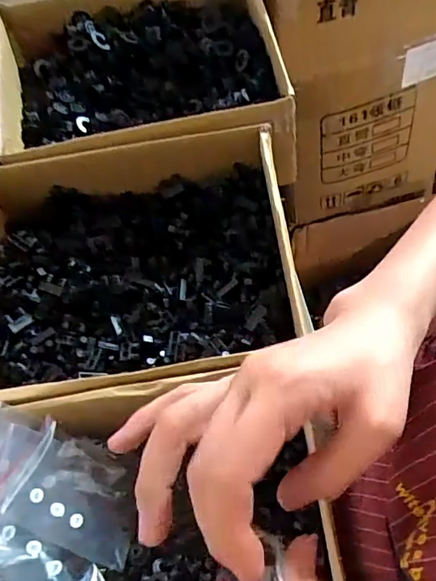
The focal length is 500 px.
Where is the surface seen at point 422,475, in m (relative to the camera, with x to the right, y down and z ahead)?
(0.107, 0.097, 0.237)

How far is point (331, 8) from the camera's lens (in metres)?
0.656

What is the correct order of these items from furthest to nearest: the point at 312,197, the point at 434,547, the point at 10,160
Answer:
the point at 312,197, the point at 10,160, the point at 434,547

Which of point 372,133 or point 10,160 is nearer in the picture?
point 10,160

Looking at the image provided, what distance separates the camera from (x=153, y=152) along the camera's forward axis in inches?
21.08

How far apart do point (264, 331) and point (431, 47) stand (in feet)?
1.839

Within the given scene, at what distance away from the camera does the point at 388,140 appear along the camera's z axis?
851 mm

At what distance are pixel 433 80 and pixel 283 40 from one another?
0.280 metres

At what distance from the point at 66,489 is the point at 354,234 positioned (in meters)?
0.830

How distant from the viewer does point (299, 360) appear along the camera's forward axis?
211 mm

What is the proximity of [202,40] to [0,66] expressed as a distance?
0.234m

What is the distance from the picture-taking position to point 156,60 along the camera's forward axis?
646 millimetres

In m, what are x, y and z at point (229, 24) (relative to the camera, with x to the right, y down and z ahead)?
(0.021, -0.325, 0.660)

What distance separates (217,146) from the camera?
52.9cm

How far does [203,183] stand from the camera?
55.4 cm

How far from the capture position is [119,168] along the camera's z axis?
1.807 ft

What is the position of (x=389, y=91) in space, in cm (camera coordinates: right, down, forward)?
(27.0, -30.3, 77.8)

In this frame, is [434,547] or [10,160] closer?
[434,547]

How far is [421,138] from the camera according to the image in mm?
872

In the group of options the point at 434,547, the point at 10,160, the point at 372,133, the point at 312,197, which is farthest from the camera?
the point at 312,197

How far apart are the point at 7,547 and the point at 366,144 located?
2.505ft

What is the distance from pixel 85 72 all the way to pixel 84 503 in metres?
0.506

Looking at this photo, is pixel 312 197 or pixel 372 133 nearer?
pixel 372 133
